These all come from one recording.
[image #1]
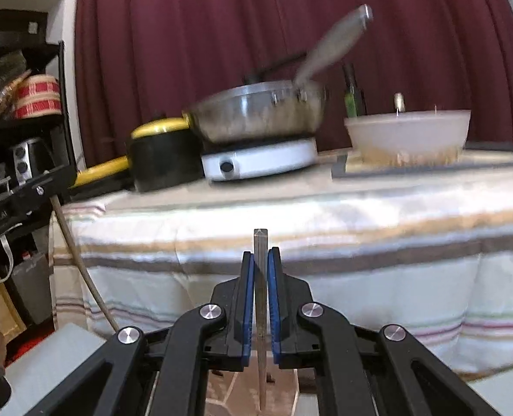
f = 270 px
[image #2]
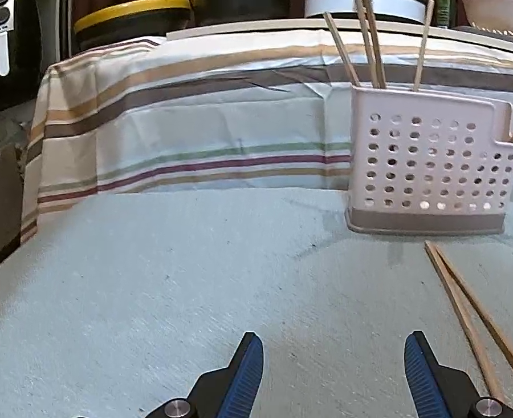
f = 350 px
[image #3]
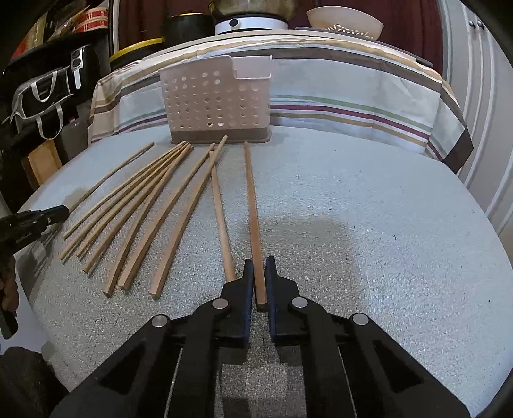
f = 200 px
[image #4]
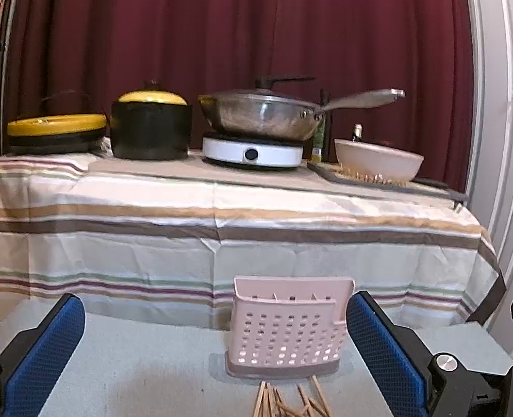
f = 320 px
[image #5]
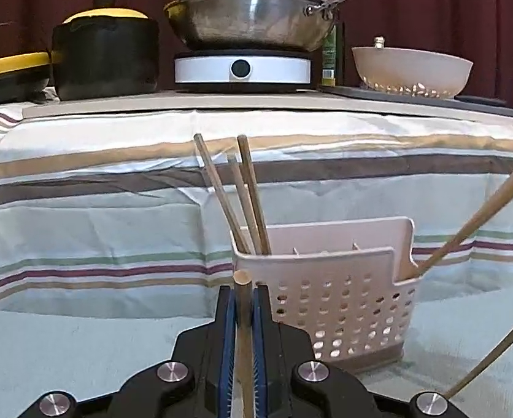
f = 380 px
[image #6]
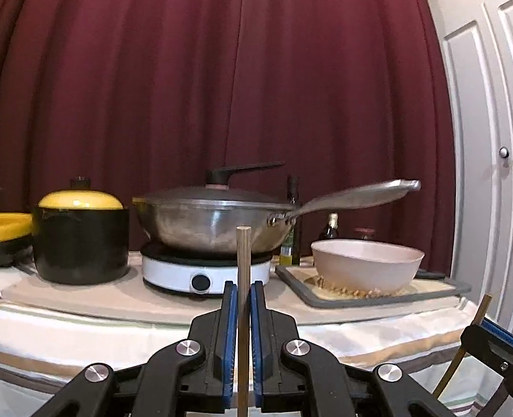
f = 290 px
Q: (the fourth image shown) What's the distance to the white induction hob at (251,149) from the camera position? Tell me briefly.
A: That's 68.7 cm.
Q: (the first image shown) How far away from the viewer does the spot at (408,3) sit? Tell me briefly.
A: About 54.0 cm from the camera.
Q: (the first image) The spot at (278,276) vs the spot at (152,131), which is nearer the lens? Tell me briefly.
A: The spot at (278,276).
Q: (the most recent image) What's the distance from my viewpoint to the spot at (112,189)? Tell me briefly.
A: About 83.4 cm from the camera.
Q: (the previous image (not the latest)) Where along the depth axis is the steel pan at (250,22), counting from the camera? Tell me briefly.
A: Maybe 55.0 cm.
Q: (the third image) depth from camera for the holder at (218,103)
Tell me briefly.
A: Estimated at 26.6 cm.
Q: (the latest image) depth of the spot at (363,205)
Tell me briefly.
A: Approximately 39.5 cm.
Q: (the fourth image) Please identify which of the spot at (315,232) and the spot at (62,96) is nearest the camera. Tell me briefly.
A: The spot at (315,232), it seems.
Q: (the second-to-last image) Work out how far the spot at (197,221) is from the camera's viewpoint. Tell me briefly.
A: Roughly 51.5 cm.
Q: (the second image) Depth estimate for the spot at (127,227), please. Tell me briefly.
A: The depth is 41.3 cm.
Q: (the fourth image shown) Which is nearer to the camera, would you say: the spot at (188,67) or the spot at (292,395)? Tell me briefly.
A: The spot at (292,395) is closest.
